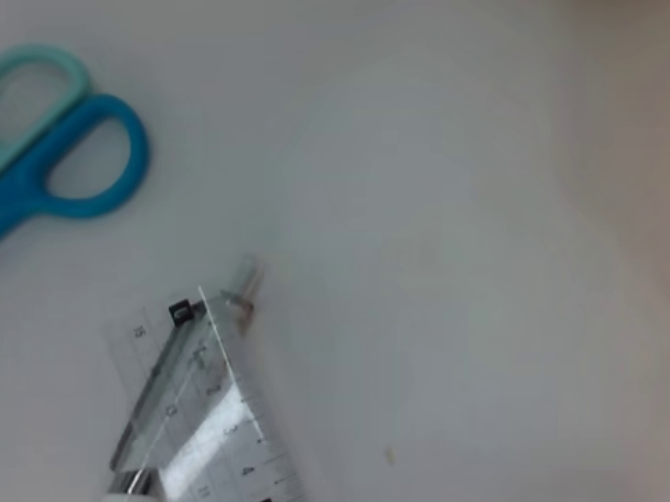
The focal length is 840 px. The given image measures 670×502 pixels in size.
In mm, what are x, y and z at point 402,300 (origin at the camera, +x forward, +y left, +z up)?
(205, -16, -12)

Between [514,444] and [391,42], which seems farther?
[391,42]

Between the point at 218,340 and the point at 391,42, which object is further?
the point at 391,42

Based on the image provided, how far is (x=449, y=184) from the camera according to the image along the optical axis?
211 millimetres

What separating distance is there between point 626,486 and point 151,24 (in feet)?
0.556

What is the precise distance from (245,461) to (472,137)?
0.097 meters

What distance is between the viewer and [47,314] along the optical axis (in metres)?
0.214

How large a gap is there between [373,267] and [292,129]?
0.043 meters

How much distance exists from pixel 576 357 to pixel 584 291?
16 mm

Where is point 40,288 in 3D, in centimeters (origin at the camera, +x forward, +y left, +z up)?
(21.6, 7.4, -0.9)

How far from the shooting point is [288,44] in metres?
0.227

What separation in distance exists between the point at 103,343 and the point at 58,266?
2.4 cm

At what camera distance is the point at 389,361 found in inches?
7.91

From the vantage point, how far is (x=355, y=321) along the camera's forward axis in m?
0.204

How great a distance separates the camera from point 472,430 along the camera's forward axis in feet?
0.637

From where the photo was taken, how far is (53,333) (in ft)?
0.697

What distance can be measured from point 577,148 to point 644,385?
60 millimetres

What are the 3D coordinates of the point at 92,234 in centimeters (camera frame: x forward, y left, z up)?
(21.8, 6.2, 0.4)

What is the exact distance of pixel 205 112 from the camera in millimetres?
224

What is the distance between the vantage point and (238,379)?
198 mm
